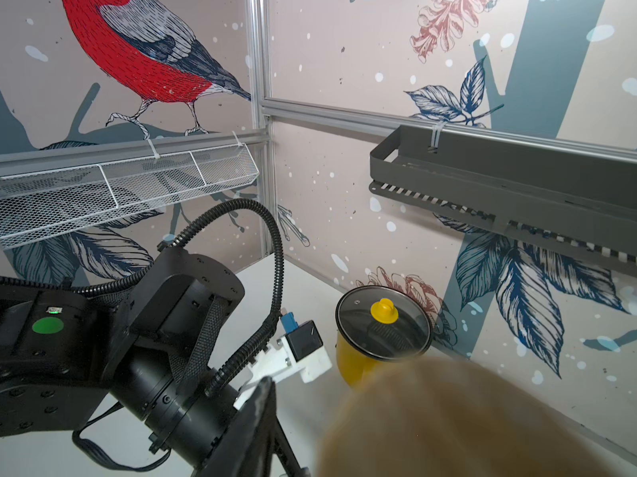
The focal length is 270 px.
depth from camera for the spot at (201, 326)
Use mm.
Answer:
214 mm.
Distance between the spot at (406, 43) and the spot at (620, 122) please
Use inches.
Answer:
13.2 in.
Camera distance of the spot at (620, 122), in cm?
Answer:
35.2 cm.
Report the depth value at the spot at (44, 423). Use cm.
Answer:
17.2 cm.
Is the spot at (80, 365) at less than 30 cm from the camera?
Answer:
Yep.
